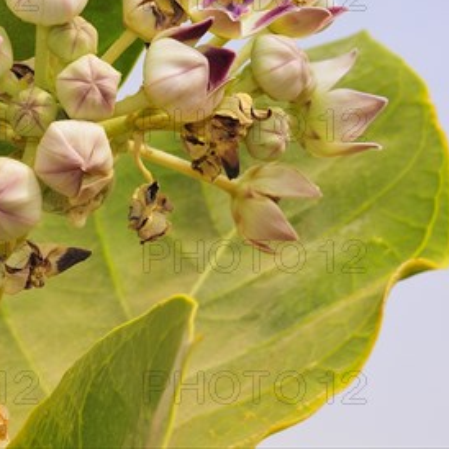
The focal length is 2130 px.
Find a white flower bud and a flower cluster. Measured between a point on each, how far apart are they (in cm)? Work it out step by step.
White flower bud: at (185, 77), depth ≈ 34.6 cm
Flower cluster: at (92, 97), depth ≈ 34.6 cm
Gap in the image plane ≈ 1.5 cm
Depth gap = 34.6 - 34.6 = 0.0 cm
Straight-line distance = sqrt(gap in the image plane^2 + depth gap^2) = sqrt(1.5^2 + 0.0^2) = 1.5 cm
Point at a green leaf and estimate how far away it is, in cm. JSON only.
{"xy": [254, 290], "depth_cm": 45.0}
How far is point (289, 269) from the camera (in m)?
0.45
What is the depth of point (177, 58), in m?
0.35
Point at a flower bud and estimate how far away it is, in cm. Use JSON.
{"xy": [76, 161], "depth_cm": 33.8}
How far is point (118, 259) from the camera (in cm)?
46.4
